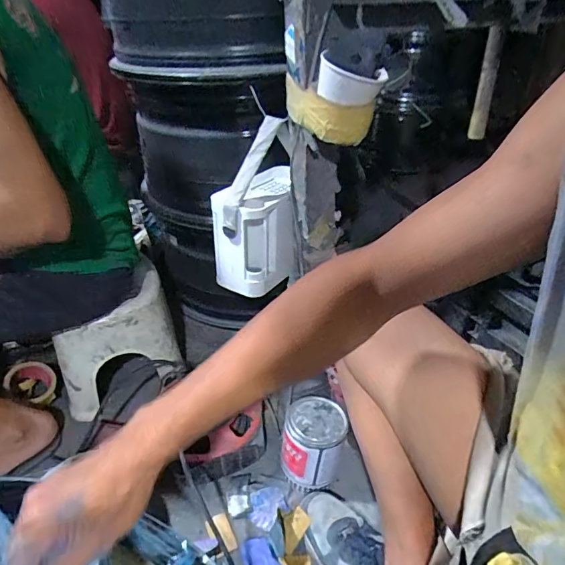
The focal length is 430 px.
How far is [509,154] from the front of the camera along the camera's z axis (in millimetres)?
279

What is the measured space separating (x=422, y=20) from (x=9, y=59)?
1.947ft

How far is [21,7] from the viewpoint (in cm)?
54.2

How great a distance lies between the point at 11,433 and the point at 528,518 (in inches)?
30.78

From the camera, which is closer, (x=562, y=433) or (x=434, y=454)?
(x=562, y=433)

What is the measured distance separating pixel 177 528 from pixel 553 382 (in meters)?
0.618

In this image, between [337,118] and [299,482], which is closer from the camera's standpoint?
[337,118]

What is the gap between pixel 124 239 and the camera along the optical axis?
0.728 metres

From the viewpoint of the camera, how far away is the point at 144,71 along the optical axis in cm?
75.9

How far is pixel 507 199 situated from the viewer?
27.5cm

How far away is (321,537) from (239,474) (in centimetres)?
17.9

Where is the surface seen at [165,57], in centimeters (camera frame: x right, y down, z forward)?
(-19.8, -37.9, 72.4)

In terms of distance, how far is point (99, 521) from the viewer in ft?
1.064

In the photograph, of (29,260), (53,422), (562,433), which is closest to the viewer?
(562,433)

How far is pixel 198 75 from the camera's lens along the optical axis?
2.386 ft

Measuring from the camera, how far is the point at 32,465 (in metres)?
0.771

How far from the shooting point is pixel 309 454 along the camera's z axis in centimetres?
69.0

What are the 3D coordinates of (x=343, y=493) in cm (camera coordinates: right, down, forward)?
(10.7, 36.8, 75.0)

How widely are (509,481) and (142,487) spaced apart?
330 millimetres

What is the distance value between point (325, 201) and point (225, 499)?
521 mm

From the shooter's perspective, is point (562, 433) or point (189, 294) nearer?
point (562, 433)

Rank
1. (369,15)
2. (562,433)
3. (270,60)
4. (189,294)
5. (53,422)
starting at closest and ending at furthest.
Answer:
(562,433) → (369,15) → (270,60) → (53,422) → (189,294)

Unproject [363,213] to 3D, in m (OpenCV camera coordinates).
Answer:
(0.257, -0.219, 1.367)
